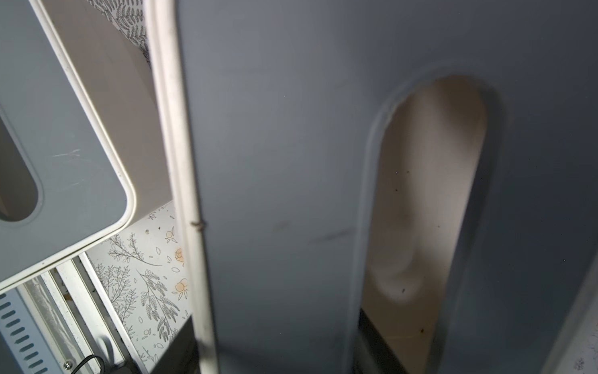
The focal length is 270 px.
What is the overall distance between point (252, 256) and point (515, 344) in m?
0.09

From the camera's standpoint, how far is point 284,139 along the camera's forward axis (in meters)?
0.06

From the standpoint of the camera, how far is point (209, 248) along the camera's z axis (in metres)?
0.07

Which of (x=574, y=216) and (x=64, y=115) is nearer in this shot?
(x=574, y=216)

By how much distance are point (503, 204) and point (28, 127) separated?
0.22 m

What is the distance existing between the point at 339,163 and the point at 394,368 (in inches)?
1.81

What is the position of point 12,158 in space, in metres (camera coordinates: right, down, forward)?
(-0.163, -0.015, 0.137)

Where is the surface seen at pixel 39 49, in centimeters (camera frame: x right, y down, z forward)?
(-14.4, -7.1, 13.2)

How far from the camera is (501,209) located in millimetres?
74

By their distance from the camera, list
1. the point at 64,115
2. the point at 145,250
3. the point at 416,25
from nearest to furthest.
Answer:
the point at 416,25, the point at 64,115, the point at 145,250

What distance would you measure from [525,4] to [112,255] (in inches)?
15.68

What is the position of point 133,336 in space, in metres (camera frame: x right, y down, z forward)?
(-0.210, 0.175, 0.334)

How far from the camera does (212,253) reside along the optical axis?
6.7cm

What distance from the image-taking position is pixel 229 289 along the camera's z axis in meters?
0.07

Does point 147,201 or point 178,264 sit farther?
point 178,264

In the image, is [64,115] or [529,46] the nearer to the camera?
[529,46]

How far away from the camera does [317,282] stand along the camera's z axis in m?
0.07

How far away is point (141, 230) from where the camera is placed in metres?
0.32

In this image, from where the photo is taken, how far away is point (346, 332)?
7.9 cm

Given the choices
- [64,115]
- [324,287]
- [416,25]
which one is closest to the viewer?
[416,25]

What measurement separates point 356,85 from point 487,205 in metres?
0.05

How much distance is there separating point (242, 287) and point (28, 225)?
0.16 m

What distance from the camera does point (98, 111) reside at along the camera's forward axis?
143mm
